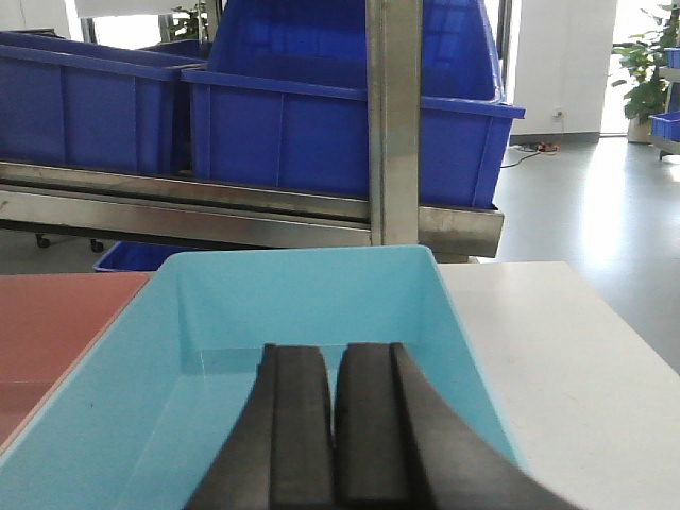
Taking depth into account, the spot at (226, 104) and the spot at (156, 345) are 40.3 centimeters apart.
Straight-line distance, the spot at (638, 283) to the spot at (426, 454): 270.5 centimeters.
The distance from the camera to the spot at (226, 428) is 40.4 centimeters.
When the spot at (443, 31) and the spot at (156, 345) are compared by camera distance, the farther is the spot at (443, 31).
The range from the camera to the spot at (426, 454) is 7.5 centimeters.
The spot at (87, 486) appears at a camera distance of 30.9 centimeters.
